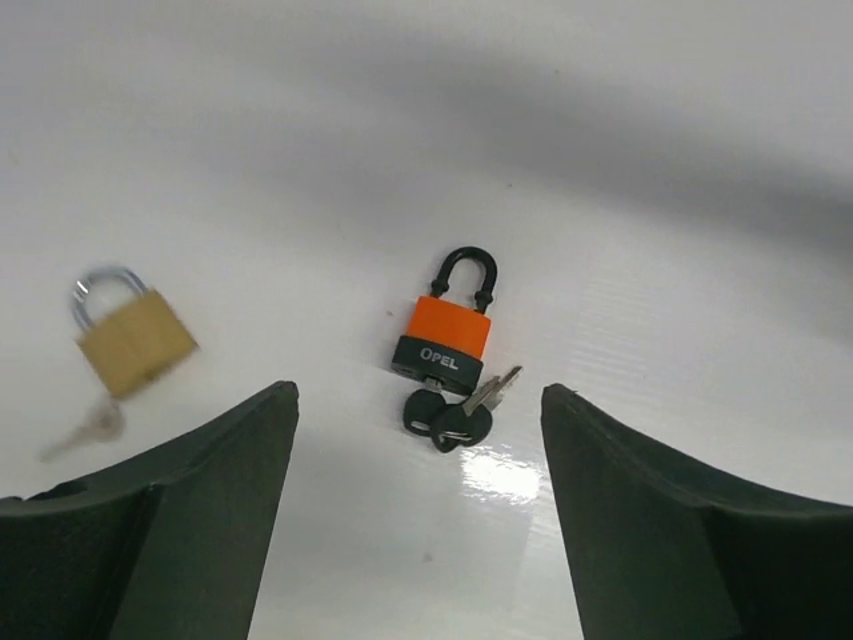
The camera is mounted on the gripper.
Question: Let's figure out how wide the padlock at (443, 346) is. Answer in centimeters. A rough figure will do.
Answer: The padlock at (443, 346): about 4 centimeters.

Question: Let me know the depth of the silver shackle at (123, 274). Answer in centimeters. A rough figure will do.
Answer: I'd estimate 29 centimeters.

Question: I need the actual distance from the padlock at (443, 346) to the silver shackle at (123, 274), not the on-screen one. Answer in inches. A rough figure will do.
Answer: Approximately 7 inches.

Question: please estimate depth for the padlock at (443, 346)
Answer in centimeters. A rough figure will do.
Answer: Roughly 26 centimeters.

